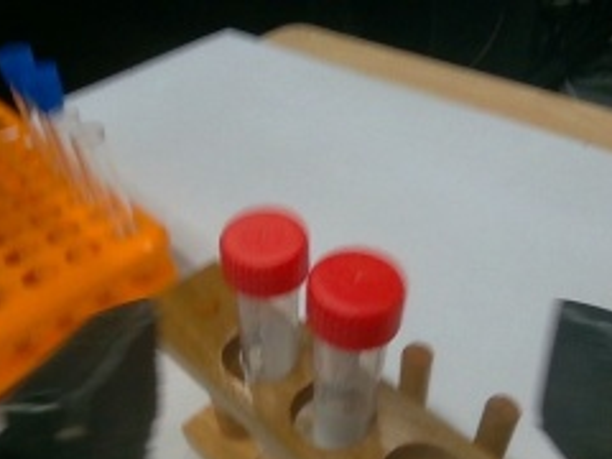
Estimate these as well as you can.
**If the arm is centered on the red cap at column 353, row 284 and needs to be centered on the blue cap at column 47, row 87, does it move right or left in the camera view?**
Left

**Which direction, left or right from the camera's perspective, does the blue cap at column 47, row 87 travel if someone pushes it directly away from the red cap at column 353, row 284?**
Left

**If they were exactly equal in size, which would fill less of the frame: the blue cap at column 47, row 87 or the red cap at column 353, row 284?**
The blue cap

